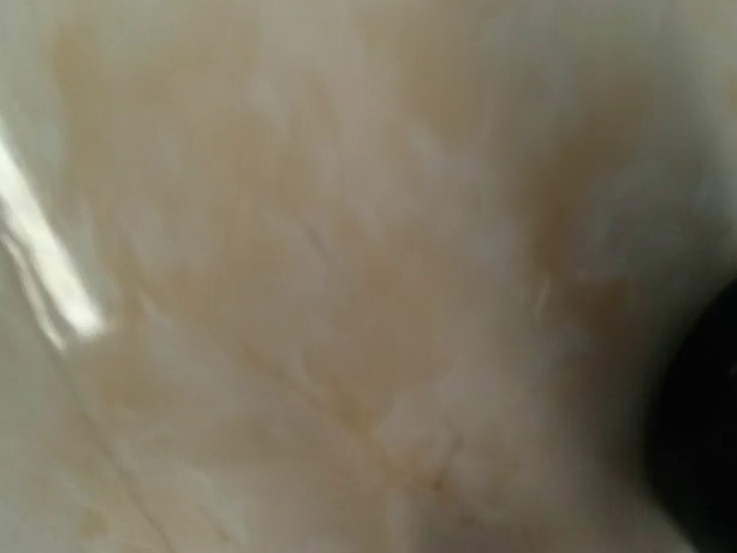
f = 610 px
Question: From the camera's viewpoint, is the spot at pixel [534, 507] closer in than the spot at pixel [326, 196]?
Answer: No

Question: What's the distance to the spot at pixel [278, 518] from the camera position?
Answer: About 11.8 centimetres

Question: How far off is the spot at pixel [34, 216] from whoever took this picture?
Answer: About 9.7 centimetres

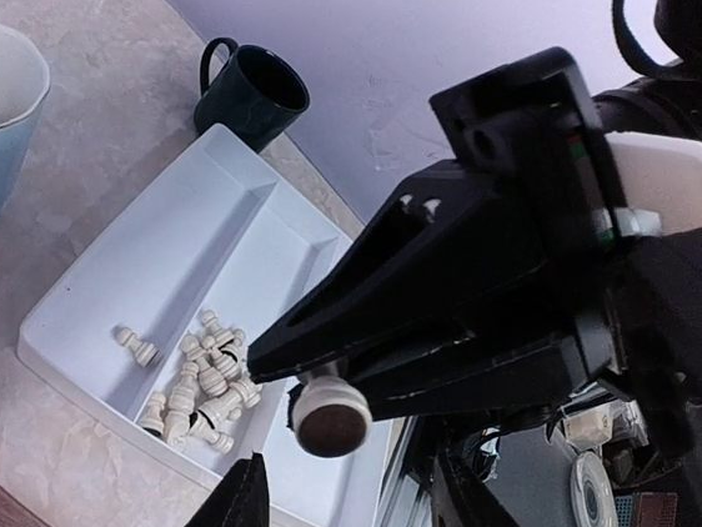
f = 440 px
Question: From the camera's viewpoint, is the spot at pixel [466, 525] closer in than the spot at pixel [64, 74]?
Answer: Yes

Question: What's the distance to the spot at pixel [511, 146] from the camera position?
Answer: About 8.4 centimetres

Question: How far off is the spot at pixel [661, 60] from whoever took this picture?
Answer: About 39.2 centimetres

